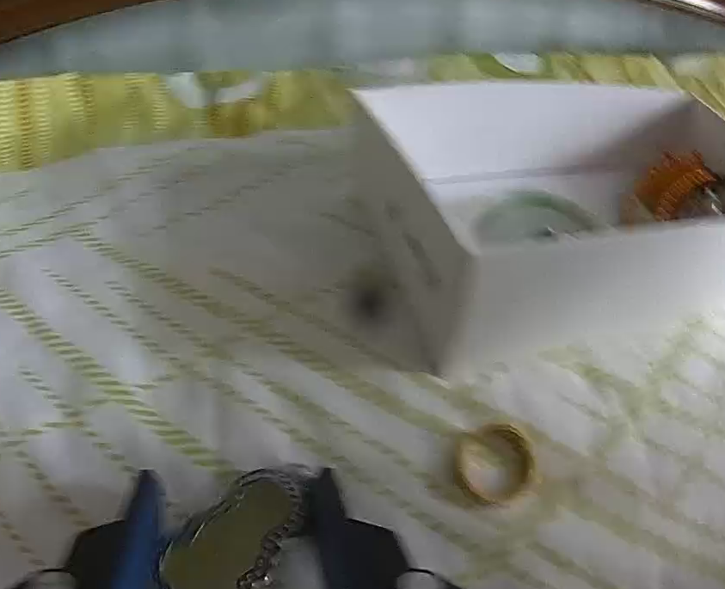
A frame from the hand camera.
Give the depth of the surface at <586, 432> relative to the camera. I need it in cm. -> Somewhere near 13.8 cm.
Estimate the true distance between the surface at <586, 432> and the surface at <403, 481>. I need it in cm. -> roughly 5.6 cm
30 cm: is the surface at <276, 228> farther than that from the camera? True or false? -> false
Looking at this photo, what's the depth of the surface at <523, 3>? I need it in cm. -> The surface at <523, 3> sits about 33.2 cm away.
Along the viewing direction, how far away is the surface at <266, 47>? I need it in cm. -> 30.9 cm or so.
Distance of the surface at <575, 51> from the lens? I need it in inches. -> Its depth is about 14.2 in.
